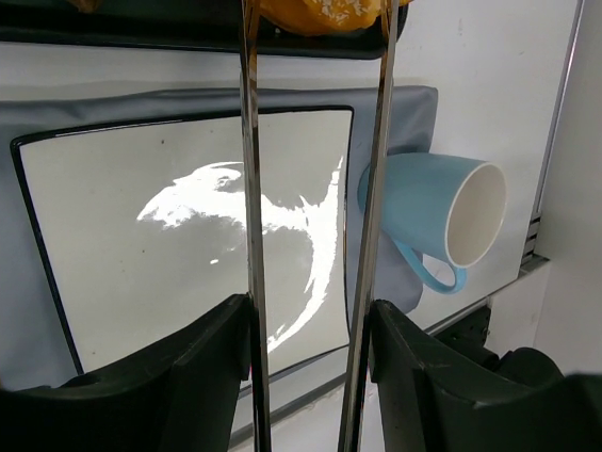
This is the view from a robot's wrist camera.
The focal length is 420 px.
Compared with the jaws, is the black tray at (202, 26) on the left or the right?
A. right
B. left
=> B
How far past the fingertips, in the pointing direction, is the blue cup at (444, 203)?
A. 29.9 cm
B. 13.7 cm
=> B
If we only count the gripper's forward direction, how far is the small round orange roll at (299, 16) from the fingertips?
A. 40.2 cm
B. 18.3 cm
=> B
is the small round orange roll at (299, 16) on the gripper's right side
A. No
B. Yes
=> A
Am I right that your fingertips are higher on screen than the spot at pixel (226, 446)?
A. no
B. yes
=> B
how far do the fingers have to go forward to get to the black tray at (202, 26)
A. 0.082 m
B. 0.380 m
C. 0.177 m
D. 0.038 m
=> C
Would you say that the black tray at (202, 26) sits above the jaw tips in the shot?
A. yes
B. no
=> A
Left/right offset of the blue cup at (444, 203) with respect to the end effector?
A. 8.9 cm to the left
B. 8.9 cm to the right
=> B
